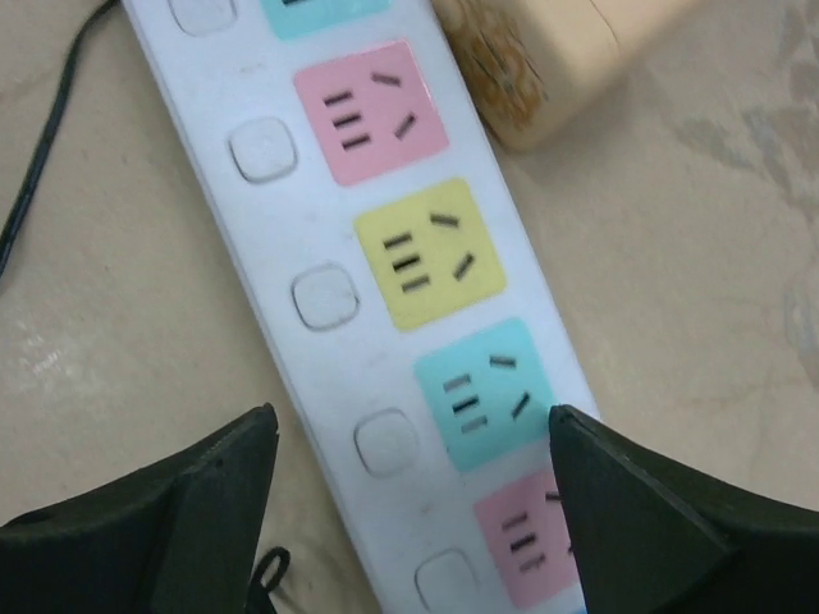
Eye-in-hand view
Question: Hey, could you tell me where the blue cube socket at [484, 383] sits relative to the gripper camera? Give me x, y, z in mm, with the axes defined as x forward, y left, z up.
Answer: (151, -17, -18)

Question: From the gripper's fingertips, what is the position of the beige cube adapter, in mm? Axes: x forward, y left, z up.
Answer: (-14, -32, 90)

Question: I'm trying to figure out where the white power strip is compared to the tips of the gripper fingers. Can you give me x, y, z in mm? The axes follow the camera: x forward, y left, z up.
Answer: (-1, 25, 83)

